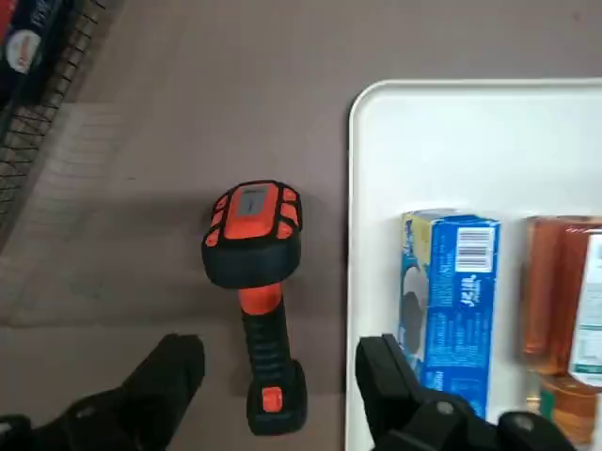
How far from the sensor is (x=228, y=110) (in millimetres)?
312

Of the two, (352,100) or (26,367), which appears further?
(26,367)

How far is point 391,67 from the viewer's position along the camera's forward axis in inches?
11.99

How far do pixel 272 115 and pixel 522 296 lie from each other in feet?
0.91

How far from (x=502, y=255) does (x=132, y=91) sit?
0.36 meters

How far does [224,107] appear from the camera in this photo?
312 millimetres

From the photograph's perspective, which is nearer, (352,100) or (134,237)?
(352,100)

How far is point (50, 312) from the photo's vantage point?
34.1 cm

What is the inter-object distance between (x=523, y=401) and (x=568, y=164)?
223mm

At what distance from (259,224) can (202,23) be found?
187 millimetres

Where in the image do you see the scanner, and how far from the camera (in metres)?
(267, 301), 0.260 metres

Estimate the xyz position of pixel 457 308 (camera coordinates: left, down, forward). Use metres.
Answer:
(-0.116, 0.060, 0.273)

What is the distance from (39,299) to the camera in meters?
0.34

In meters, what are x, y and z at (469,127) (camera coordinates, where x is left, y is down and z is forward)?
(-0.142, -0.088, 0.309)

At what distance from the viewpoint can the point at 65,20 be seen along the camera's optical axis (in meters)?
0.28

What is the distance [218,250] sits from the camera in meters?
0.23

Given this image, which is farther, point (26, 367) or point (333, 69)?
point (26, 367)

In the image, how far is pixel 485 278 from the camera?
0.27m
